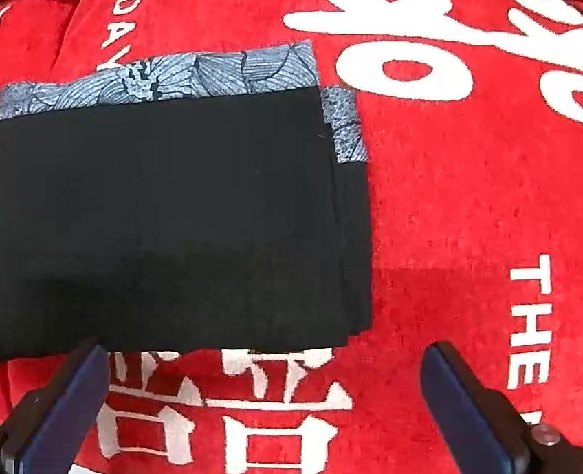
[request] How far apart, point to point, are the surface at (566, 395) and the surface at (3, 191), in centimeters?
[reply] 48.0
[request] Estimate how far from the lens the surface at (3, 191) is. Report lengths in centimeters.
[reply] 24.7
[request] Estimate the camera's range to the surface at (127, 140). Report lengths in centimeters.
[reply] 25.4
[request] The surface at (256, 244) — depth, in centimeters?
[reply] 24.5
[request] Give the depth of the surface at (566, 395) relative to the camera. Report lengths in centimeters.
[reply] 29.8
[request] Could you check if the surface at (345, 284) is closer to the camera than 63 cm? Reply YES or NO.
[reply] YES
